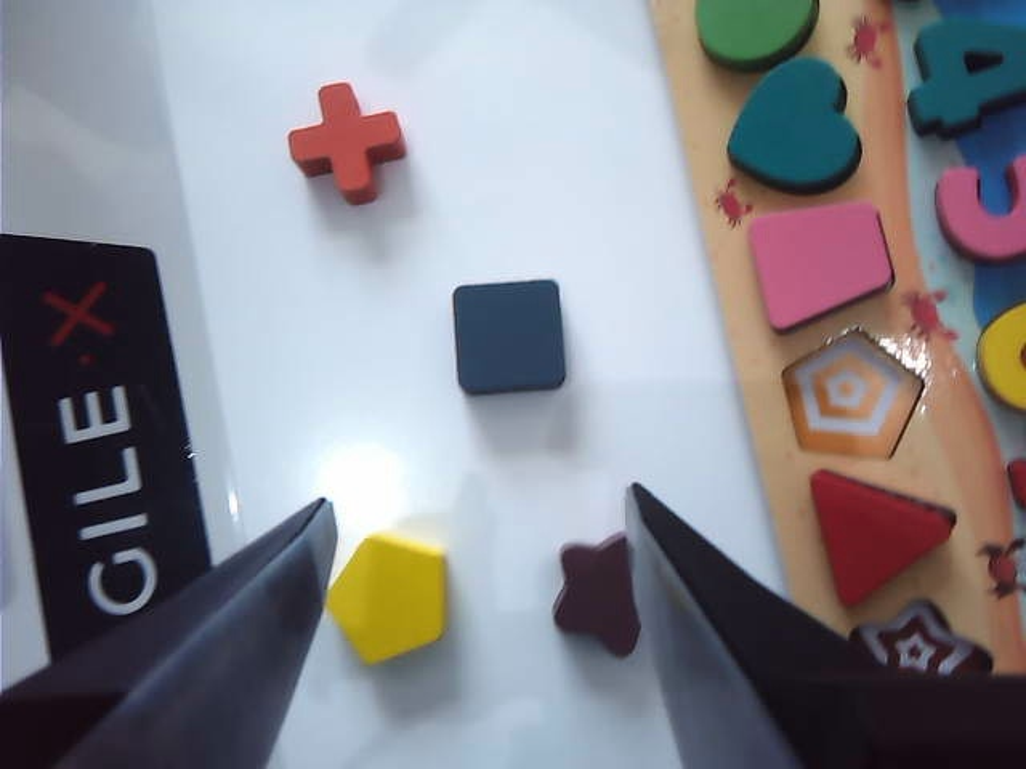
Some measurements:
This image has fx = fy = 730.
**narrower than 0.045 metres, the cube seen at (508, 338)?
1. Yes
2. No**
1

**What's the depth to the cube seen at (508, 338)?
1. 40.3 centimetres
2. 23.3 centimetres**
2

